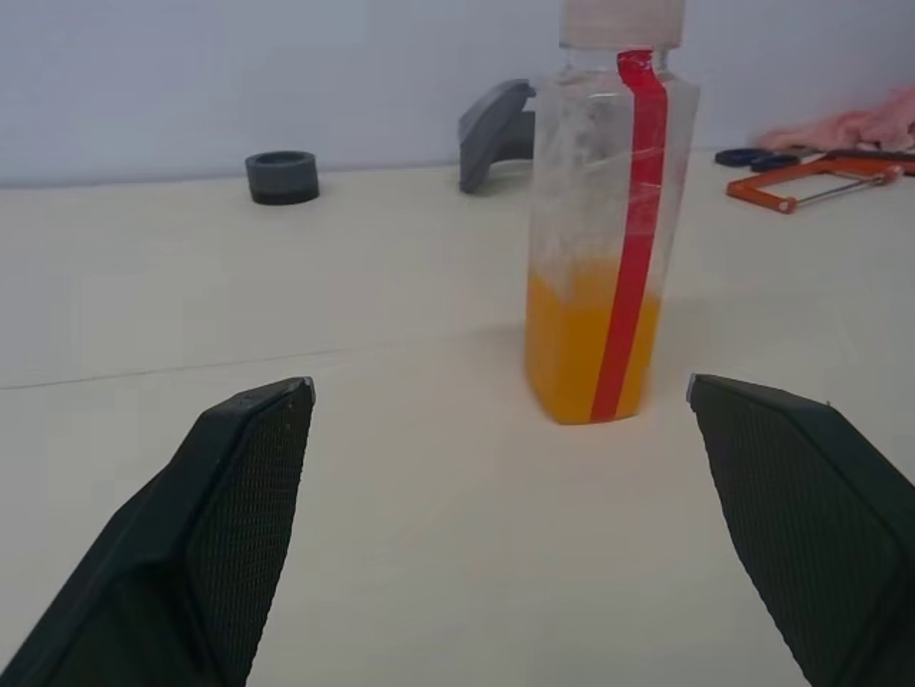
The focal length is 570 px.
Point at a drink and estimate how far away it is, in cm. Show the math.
Location: (585, 344)
Opposite edges: (531, 205), (678, 216)
Apparent size = sqrt((678 - 531)^2 + (216 - 205)^2) = 147 px
Physical size ≈ 5.6 cm
Depth = focal length * physical size / apparent size = 570 * 5.6 / 147 = 21.7 cm
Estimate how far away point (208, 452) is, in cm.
7.0
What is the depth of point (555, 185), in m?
0.20
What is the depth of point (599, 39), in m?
0.18
